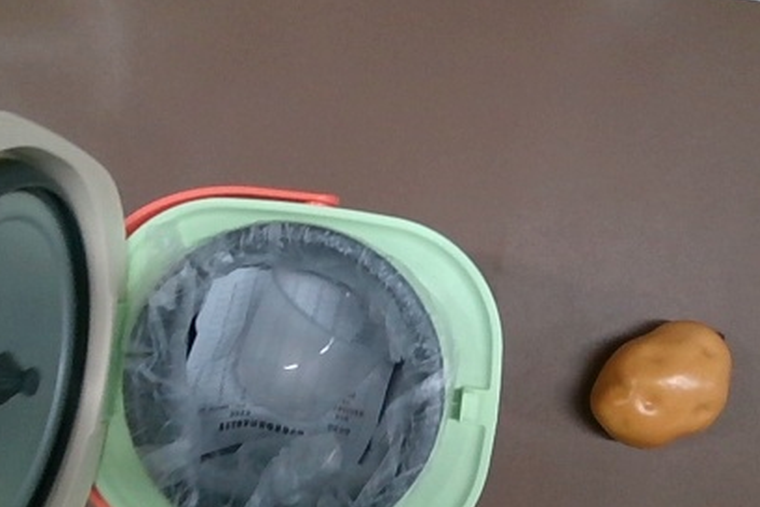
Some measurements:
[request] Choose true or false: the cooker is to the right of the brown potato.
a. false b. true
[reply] a
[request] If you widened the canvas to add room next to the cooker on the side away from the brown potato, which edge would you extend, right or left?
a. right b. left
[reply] b
